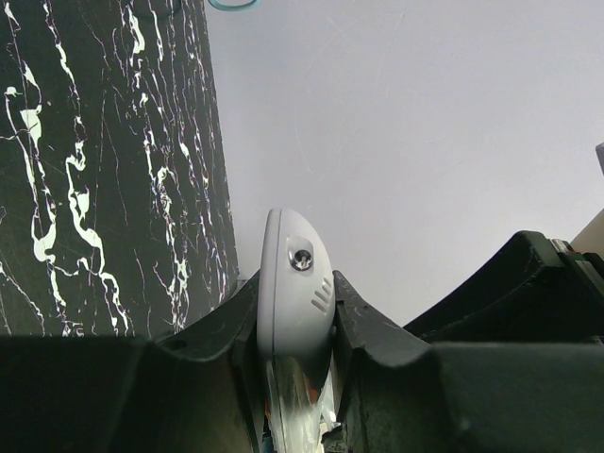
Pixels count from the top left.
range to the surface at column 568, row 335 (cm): 13.7
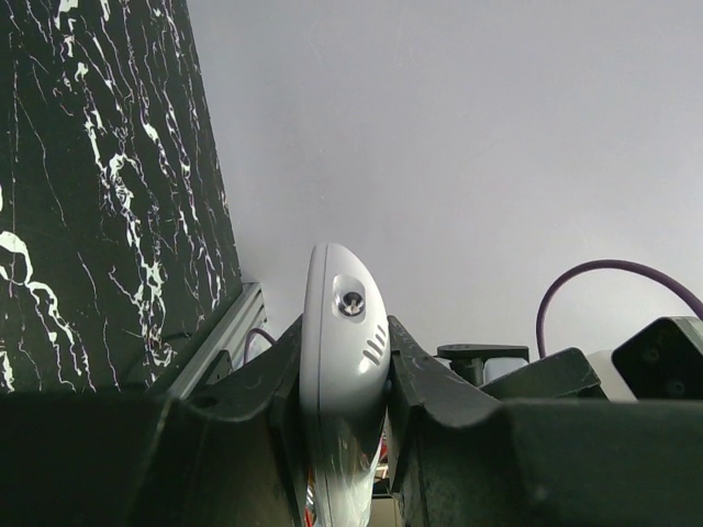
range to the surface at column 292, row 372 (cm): 9.0
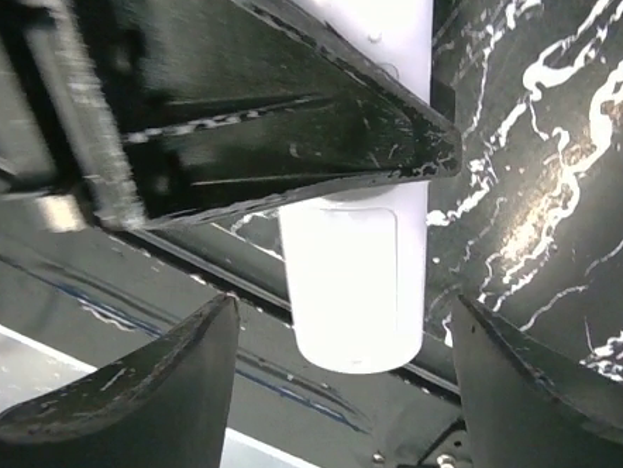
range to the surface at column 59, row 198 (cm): 12.4
